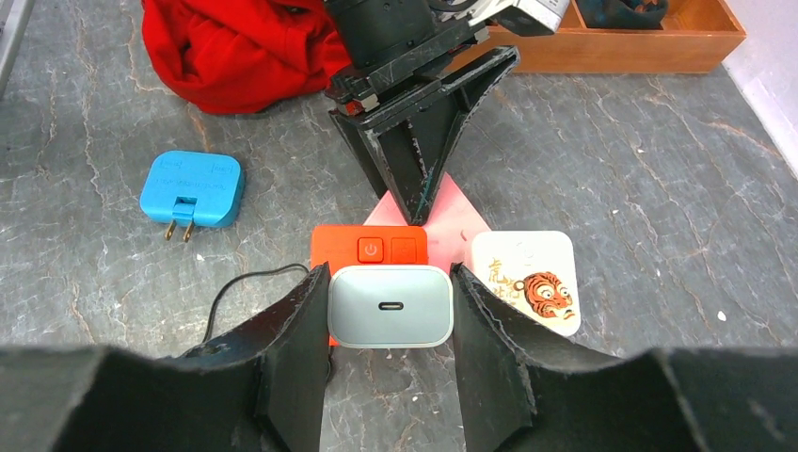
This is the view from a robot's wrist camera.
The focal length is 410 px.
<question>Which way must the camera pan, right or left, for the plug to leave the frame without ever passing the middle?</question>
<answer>right</answer>
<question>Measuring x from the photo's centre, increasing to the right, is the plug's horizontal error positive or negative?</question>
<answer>negative</answer>
